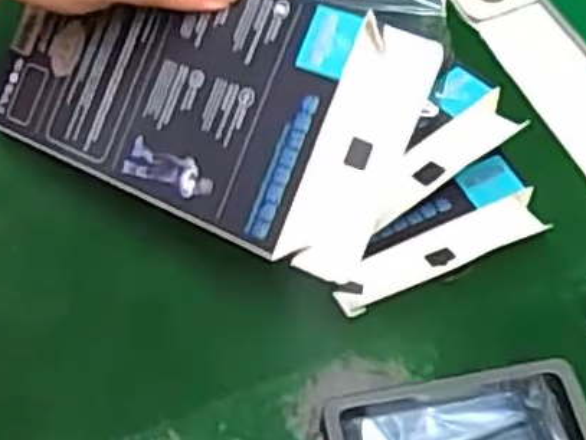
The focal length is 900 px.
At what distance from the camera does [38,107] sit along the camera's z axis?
384 mm

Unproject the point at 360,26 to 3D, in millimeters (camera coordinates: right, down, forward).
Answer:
(24, -69, 316)

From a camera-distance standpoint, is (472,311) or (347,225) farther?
(472,311)

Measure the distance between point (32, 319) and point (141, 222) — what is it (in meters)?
0.064

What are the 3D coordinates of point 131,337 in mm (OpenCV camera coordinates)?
(-68, 49, 379)

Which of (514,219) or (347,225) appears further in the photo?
(514,219)

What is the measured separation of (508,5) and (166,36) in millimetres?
207

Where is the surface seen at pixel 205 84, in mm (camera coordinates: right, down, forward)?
(-34, -53, 344)

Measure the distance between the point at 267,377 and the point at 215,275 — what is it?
0.052 metres

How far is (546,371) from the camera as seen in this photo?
1.083 ft

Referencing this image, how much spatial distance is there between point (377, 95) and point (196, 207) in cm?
7.9

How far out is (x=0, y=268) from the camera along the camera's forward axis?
39.8cm

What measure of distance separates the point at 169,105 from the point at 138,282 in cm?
8.6

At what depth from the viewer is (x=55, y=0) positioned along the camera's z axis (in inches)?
12.93

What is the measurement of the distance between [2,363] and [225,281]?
0.098m

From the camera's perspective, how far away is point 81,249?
0.402 metres

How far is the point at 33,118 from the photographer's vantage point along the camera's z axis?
384mm

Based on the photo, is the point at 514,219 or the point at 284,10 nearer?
the point at 284,10

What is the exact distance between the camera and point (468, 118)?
386mm

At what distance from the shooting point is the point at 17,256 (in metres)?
0.400

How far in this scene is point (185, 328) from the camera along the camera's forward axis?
379 mm
